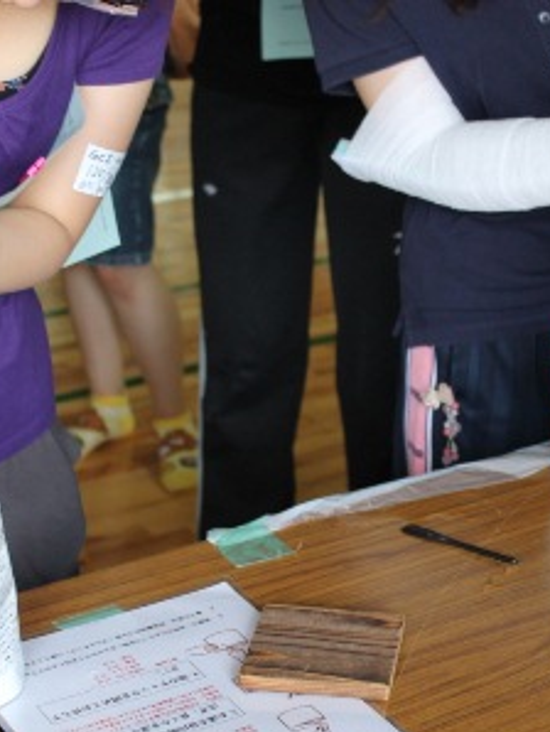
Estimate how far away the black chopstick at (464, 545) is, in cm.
127.6
